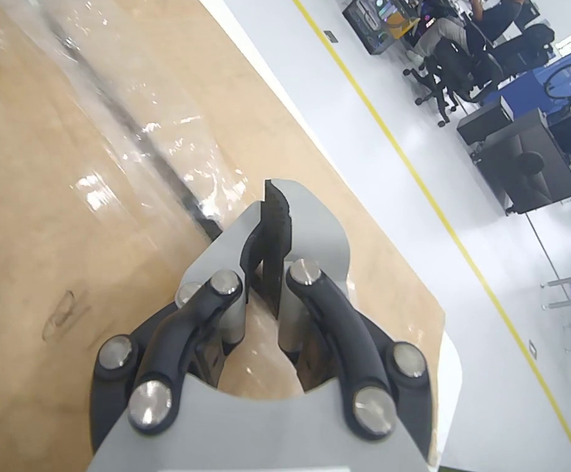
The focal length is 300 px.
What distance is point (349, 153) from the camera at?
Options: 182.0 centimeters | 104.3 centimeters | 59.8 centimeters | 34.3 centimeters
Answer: 182.0 centimeters
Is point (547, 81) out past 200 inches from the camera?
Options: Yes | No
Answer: No
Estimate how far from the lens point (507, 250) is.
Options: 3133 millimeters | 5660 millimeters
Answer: 3133 millimeters
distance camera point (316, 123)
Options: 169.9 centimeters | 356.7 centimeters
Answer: 169.9 centimeters
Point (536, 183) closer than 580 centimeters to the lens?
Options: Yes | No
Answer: Yes
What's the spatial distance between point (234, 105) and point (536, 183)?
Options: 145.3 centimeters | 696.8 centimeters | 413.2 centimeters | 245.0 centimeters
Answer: 413.2 centimeters
